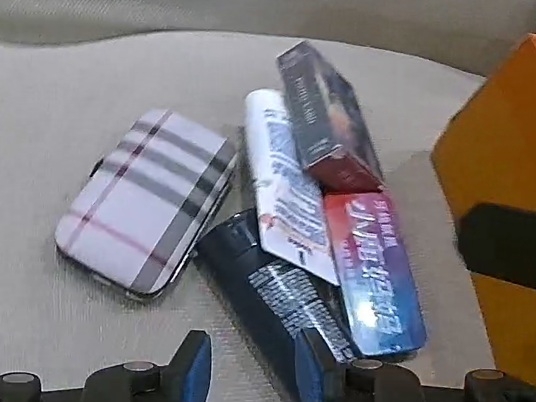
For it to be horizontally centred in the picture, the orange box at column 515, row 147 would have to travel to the left.
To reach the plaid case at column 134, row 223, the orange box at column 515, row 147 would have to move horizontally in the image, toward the left.
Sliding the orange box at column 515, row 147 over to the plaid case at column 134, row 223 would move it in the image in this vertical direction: down.
